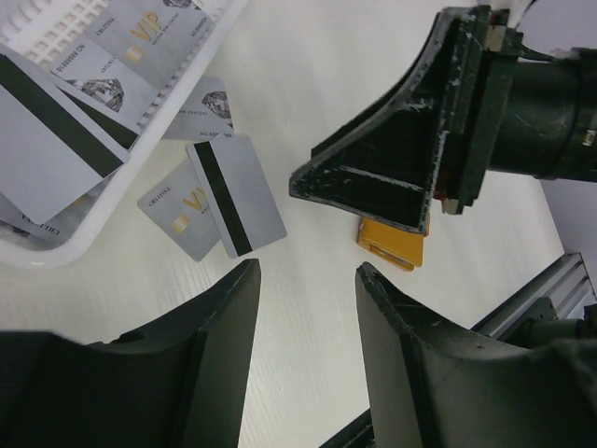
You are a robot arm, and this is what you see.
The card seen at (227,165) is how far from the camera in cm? 26.7 cm
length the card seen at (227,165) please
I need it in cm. 8.6 cm
